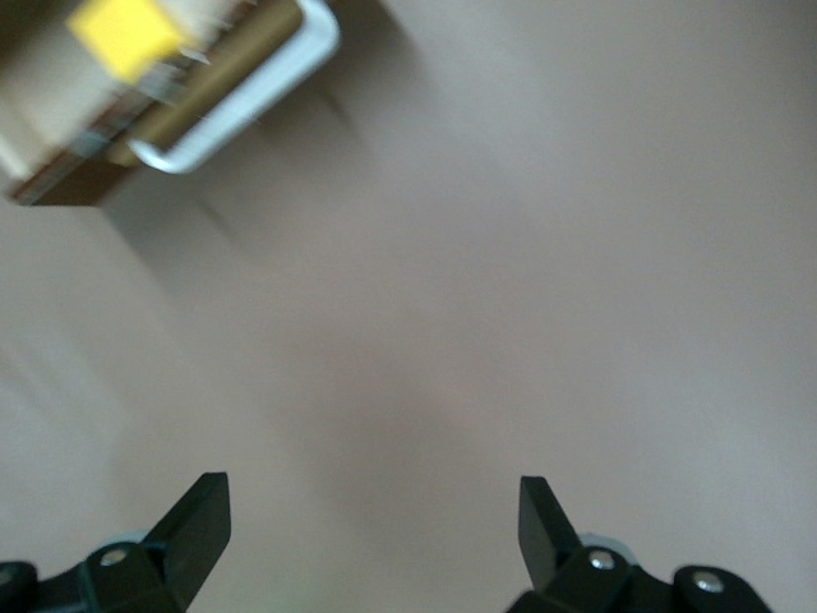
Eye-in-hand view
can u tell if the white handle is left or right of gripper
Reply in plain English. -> I'd say left.
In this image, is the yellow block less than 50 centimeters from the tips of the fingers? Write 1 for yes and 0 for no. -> 1
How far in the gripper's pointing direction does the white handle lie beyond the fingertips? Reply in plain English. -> 21.9 centimeters.
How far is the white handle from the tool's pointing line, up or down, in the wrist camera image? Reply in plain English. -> Move 22.9 centimeters up.
